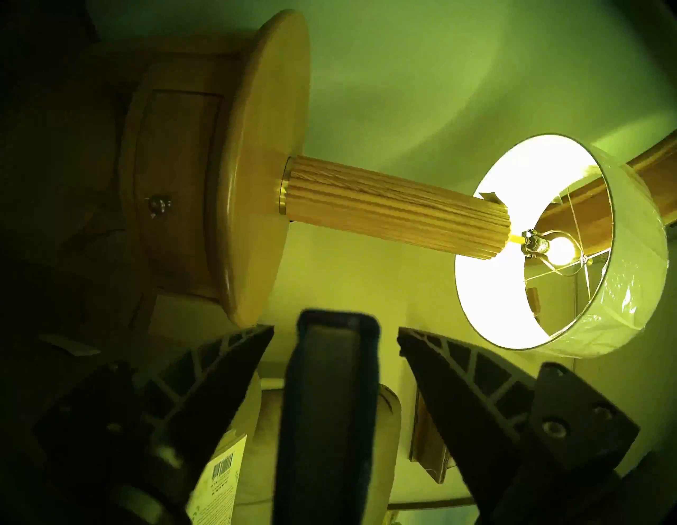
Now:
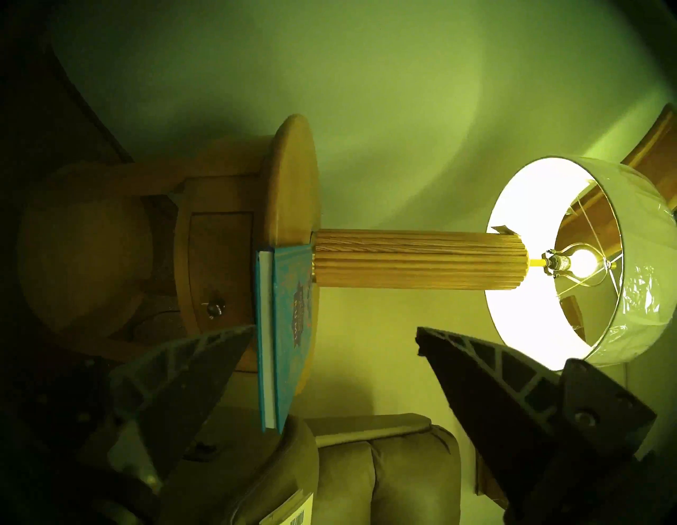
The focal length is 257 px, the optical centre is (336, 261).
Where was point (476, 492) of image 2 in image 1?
[410, 458]
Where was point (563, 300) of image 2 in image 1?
[526, 288]
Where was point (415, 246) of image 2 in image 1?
[400, 193]
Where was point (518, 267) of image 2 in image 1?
[499, 237]
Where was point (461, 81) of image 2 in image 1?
[481, 35]
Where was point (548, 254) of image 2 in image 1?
[528, 233]
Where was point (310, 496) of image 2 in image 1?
[243, 437]
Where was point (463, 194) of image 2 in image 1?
[455, 161]
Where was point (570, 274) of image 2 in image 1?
[546, 259]
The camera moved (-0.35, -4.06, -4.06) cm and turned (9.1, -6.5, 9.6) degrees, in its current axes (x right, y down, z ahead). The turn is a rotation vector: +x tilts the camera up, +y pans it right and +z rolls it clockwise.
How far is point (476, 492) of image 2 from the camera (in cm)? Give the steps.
Match in image 1: (410, 458)
Lens distortion: too large to triangulate
Depth ≈ 97.2 cm
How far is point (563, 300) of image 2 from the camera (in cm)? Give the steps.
Match in image 1: (526, 288)
Lens distortion: too large to triangulate
Depth ≈ 114.7 cm
